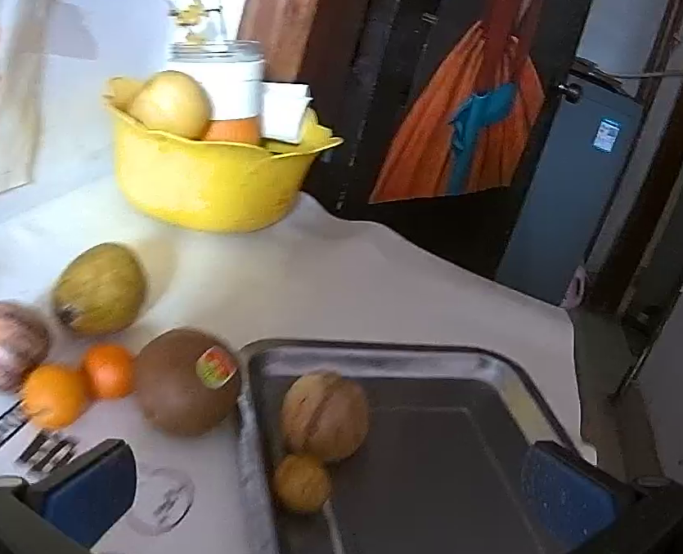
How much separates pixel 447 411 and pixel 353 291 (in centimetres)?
15.7

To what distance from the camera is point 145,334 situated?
0.37 metres

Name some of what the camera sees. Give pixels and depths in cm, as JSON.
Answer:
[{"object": "small yellow-brown fruit", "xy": [301, 482], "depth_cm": 27.3}, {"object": "round brown striped fruit", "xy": [325, 415], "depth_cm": 30.4}, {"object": "metal tray", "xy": [496, 386], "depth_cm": 41.0}, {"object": "stickered kiwifruit", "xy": [186, 380], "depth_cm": 28.6}, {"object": "green pear", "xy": [101, 290], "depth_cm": 33.2}]

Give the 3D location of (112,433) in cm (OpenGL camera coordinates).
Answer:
(-11.8, -8.0, -29.1)

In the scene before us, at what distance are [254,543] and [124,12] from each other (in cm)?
46.7

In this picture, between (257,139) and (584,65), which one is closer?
(257,139)

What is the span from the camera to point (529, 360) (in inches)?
19.13

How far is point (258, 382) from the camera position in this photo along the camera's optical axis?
358 millimetres

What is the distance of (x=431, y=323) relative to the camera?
0.50 m

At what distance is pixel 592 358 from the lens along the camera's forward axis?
194.8 cm

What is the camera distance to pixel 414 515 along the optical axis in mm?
295

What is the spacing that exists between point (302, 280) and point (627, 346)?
78.53 inches

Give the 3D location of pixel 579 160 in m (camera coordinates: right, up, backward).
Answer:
(0.747, 0.370, -1.781)

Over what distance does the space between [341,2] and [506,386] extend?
0.47 m

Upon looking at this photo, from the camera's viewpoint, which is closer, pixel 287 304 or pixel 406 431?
pixel 406 431

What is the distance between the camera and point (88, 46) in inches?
18.52

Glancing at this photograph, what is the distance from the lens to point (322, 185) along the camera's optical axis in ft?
2.90

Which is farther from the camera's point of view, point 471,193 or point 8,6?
point 471,193
